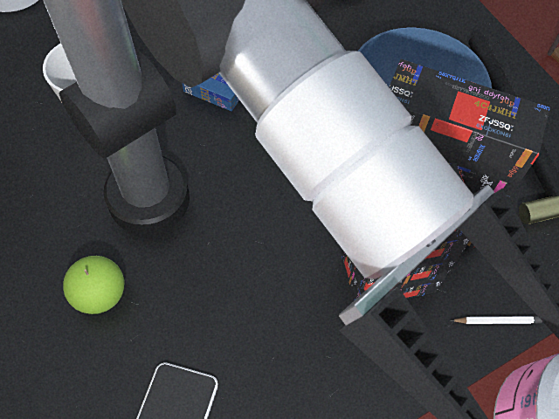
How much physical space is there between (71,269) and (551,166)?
1.928ft

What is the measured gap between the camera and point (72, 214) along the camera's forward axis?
2.521 feet

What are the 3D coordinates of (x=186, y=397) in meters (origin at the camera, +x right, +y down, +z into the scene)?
(-0.096, 0.195, 0.660)

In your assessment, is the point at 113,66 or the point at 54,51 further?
the point at 54,51

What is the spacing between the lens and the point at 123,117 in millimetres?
582

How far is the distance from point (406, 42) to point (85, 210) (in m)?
0.474

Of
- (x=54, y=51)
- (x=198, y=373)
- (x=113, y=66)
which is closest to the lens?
(x=113, y=66)

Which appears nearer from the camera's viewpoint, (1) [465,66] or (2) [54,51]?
(2) [54,51]

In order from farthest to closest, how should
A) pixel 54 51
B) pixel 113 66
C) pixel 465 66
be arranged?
pixel 465 66, pixel 54 51, pixel 113 66

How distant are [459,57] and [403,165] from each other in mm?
622

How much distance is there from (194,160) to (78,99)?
25.2 centimetres

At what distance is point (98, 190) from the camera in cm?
78.5

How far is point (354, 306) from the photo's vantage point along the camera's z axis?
0.261m

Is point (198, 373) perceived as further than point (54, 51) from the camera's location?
No

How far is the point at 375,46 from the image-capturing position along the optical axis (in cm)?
84.2

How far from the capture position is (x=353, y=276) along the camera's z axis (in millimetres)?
705

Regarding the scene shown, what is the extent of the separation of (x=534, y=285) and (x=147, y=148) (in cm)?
43.1

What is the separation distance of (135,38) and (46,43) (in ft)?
0.397

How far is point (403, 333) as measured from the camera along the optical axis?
0.276 m

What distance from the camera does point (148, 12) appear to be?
1.019 feet

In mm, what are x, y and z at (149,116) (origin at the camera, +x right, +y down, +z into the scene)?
(-121, -87, 599)

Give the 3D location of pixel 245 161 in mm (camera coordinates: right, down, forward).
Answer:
(-43, -62, 811)

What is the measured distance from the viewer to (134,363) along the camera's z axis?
68.4cm
